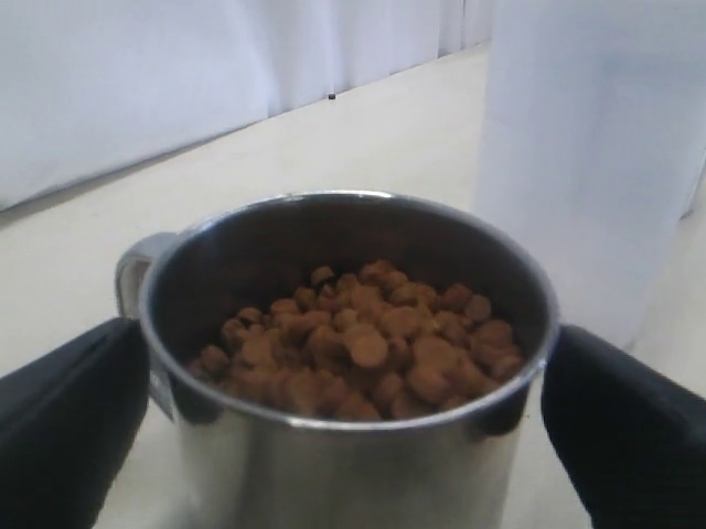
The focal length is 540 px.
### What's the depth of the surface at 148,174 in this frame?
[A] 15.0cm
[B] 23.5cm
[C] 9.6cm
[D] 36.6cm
[D]

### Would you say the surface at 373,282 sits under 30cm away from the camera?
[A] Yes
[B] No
[A]

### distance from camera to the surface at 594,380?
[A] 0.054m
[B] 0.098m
[B]

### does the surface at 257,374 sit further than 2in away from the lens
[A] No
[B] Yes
[B]

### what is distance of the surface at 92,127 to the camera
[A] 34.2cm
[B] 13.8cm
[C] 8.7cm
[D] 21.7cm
[A]

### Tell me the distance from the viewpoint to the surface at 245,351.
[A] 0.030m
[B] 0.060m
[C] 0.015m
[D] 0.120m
[D]

